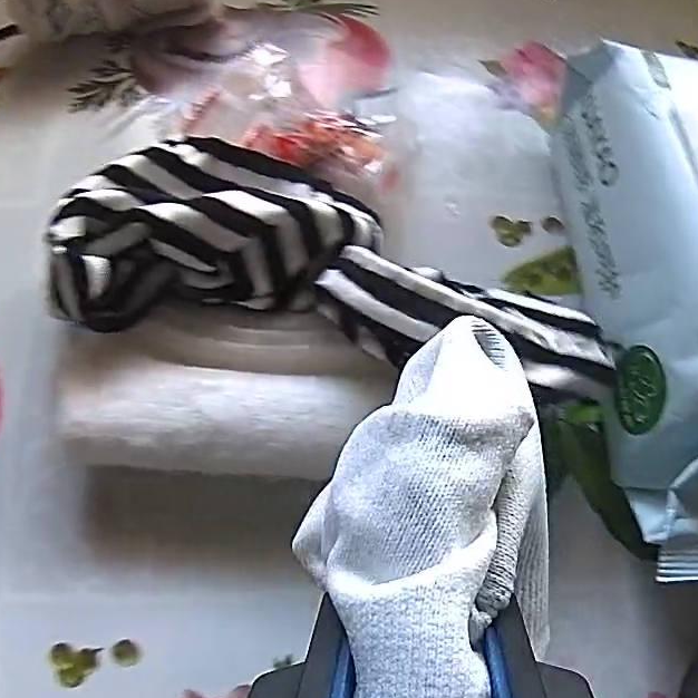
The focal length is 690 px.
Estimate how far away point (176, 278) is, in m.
0.17
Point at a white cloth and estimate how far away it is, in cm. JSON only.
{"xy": [425, 530], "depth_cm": 10.2}
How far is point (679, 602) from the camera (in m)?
0.19
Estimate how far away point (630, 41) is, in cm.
26.7
